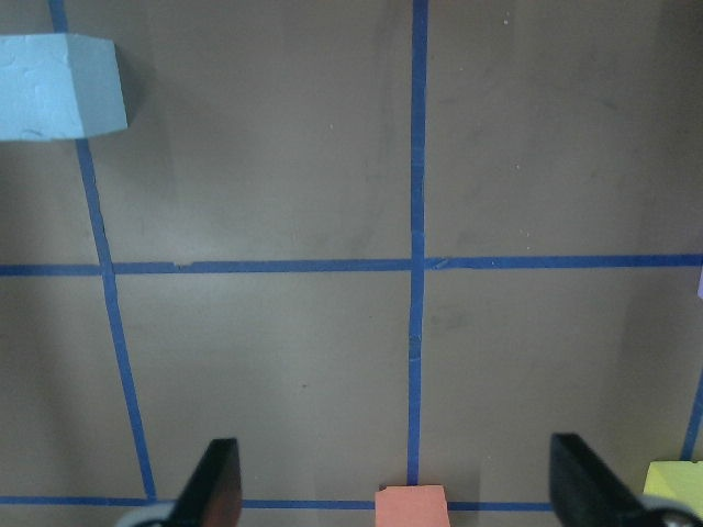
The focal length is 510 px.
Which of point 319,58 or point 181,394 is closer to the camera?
point 319,58

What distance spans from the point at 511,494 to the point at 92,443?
1.259 feet

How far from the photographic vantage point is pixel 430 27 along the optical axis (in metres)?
0.335

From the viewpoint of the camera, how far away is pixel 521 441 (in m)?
0.443

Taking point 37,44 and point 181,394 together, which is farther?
point 181,394

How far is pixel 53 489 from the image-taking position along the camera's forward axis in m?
0.485

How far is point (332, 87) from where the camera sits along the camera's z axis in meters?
0.350

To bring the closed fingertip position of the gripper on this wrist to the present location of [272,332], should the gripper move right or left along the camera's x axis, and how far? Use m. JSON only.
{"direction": "left", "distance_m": 0.078}

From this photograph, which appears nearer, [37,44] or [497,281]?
[37,44]

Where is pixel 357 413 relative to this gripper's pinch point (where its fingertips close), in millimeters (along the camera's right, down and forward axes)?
(-9, 72, 280)

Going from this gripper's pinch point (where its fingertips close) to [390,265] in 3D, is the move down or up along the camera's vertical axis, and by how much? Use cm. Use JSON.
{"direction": "up", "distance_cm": 5.6}

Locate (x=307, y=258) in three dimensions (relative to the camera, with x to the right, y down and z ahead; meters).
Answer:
(-0.036, -0.004, 0.394)

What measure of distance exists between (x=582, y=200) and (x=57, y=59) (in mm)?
354

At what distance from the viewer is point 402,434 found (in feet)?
1.462

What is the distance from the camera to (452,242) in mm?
384

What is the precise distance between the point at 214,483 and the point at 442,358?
1.039ft

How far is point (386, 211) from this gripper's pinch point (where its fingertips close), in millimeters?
239

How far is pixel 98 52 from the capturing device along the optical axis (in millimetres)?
328

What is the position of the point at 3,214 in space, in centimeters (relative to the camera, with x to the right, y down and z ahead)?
(-27.1, -3.8, 39.3)

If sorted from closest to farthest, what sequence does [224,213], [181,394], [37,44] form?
[37,44], [224,213], [181,394]

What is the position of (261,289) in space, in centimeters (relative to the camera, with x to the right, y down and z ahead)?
(-7.3, 2.0, 40.5)

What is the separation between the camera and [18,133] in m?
0.312

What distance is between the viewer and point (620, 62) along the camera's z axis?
33.7 cm

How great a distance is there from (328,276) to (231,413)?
157mm

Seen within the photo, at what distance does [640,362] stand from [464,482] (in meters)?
0.184

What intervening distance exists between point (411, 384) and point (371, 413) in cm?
4.4

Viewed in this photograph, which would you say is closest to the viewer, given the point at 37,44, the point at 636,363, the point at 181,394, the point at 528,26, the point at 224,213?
the point at 37,44
